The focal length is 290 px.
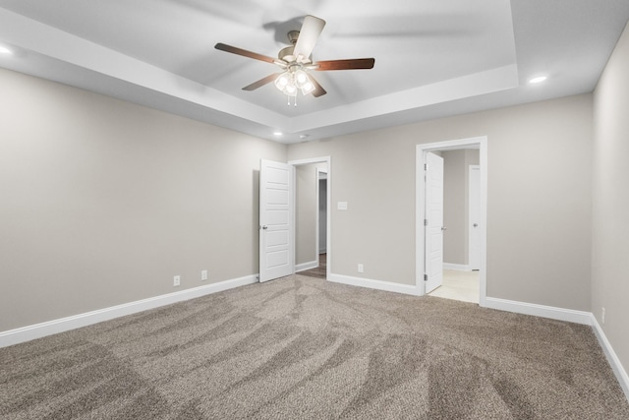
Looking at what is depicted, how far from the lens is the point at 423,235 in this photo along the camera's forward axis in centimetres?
421

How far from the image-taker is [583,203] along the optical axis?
124 inches

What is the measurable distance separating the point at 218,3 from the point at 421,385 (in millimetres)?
3167

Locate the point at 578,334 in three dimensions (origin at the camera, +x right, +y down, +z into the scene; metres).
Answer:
(2.60, 1.23, 2.82)

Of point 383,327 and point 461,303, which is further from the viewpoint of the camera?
point 461,303

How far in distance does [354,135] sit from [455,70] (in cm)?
191

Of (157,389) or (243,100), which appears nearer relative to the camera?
(157,389)

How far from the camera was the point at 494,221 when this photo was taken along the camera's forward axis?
142 inches

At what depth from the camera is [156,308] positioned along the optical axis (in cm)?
362

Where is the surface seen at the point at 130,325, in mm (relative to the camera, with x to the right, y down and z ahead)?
(-1987, 1240, 3090)

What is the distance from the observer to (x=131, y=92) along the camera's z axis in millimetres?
3182

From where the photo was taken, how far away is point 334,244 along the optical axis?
16.4ft

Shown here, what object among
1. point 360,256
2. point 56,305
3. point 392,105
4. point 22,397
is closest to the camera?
point 22,397

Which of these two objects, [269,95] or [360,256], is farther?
[360,256]

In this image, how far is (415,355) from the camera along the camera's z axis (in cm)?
244

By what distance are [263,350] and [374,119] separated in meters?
3.24

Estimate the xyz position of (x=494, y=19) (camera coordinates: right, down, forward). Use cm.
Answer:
(145, -153, 231)

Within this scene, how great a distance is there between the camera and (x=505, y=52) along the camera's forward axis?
2.80 metres

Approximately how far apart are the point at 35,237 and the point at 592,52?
5.24 metres

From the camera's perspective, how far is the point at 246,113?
4102mm

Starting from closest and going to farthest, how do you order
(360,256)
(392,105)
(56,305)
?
(56,305), (392,105), (360,256)

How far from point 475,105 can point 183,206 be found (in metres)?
4.01

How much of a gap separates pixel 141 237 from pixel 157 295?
0.78m
